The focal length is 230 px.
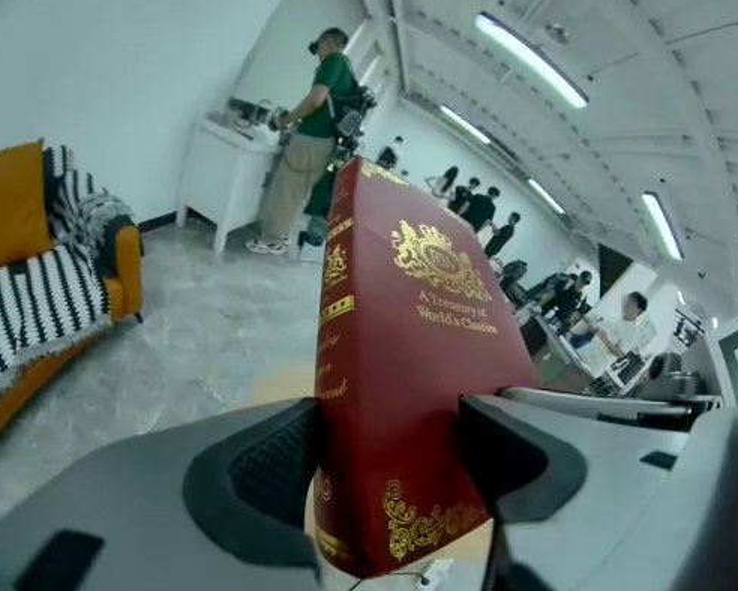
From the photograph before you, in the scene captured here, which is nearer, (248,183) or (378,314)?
(378,314)

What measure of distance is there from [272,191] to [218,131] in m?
0.54

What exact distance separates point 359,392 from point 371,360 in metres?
0.01

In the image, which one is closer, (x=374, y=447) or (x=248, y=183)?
(x=374, y=447)

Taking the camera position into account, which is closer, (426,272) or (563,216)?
(426,272)

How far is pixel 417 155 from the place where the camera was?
442.6 centimetres

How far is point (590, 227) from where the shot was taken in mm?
3725

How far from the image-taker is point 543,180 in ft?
12.16

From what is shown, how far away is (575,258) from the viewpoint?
436.0cm

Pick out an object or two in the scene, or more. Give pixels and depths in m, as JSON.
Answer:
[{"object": "book", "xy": [399, 372], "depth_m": 0.091}]

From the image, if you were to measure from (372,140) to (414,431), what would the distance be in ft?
18.07

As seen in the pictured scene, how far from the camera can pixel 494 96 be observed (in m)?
2.38

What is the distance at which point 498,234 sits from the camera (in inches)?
145.26

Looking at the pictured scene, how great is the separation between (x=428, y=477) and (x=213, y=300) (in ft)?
4.70

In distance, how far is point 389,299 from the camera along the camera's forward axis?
0.10m

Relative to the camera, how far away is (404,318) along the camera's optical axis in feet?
0.34

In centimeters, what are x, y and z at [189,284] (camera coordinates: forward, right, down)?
(115.0, -104.6, -5.9)

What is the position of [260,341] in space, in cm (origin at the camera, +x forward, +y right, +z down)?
(117.7, -59.4, 25.0)
